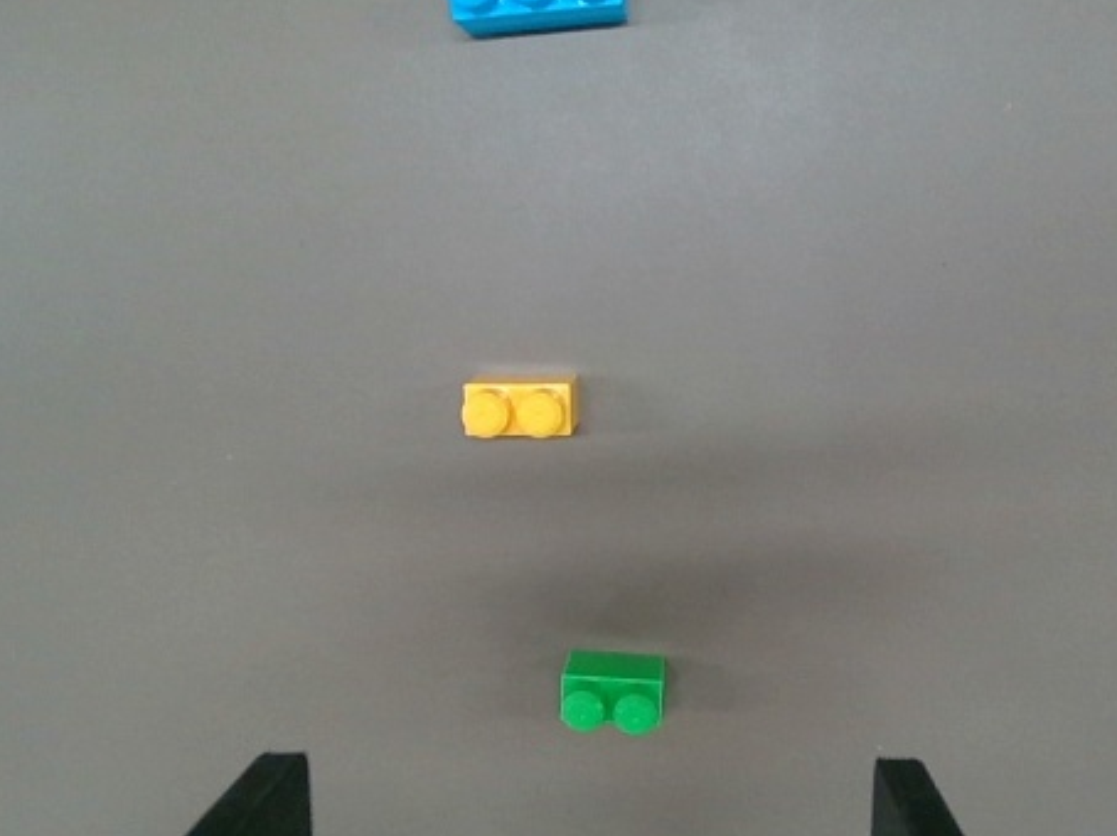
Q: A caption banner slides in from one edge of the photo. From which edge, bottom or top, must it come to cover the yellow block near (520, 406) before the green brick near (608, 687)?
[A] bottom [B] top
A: B
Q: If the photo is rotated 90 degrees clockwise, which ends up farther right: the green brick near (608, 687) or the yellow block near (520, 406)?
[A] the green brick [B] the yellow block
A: B
